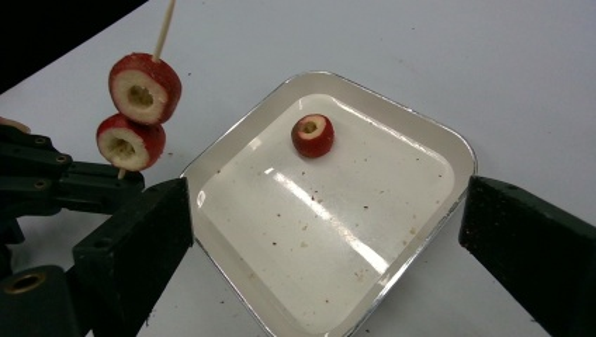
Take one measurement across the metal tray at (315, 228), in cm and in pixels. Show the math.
Actual span ≈ 15.0 cm
Opposite edges: (237, 291), (391, 103)
Span in pixels = √((391 - 237)² + (291 - 103)²) = 243 px
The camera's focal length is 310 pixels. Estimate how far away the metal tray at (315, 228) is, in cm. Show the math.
Distance = focal length · actual span / span in pixels = 310 · 15.0 / 243 = 19.1 cm
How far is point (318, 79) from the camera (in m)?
0.23
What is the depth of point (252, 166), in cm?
22.2
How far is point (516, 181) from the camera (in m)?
0.17
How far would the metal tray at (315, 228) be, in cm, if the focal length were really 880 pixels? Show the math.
Distance = focal length · actual span / span in pixels = 880 · 15.0 / 243 = 54.3 cm
